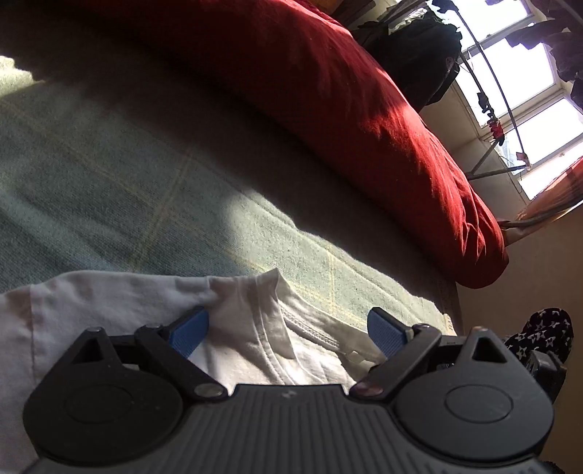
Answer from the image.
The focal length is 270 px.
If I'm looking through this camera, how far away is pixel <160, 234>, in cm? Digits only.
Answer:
15.4
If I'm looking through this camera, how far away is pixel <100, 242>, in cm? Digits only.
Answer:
12.4
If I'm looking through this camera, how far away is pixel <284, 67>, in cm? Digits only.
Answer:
23.3
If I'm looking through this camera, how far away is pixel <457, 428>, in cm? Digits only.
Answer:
4.0
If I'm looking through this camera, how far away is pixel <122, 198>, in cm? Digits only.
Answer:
14.4
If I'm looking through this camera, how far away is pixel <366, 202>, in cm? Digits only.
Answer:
39.3
